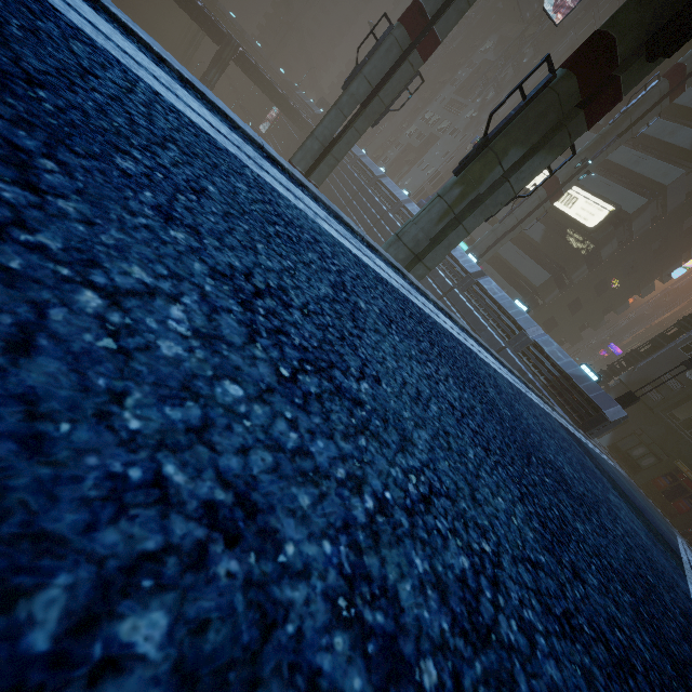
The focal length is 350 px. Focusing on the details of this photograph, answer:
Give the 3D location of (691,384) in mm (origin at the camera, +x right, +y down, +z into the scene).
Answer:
(23058, 2562, 23094)

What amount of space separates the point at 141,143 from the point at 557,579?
6.42 feet

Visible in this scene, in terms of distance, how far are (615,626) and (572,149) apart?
555 inches

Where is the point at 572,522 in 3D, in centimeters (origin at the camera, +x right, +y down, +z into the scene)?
(125, 97, 191)

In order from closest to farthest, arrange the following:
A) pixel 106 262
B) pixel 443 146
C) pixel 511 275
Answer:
pixel 106 262 → pixel 511 275 → pixel 443 146

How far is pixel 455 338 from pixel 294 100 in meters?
69.7

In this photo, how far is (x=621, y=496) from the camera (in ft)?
19.1

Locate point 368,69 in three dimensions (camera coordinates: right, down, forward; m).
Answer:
(1.08, -13.45, 16.84)

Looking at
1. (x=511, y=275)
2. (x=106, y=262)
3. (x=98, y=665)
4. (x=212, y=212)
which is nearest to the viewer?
(x=98, y=665)

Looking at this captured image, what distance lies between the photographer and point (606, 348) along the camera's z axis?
57.0 metres

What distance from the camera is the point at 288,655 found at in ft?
1.31

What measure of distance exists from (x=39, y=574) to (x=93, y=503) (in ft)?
0.23

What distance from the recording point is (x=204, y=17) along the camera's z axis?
38062mm

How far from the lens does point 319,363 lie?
95 centimetres

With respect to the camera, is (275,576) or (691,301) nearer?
(275,576)

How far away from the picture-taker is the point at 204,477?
18.6 inches

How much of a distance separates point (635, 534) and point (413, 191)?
181ft

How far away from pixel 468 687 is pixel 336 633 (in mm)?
298

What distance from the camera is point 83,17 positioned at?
58.5 inches

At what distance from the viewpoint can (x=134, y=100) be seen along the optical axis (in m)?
1.27

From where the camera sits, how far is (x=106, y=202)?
72cm

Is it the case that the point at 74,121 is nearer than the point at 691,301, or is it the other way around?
the point at 74,121
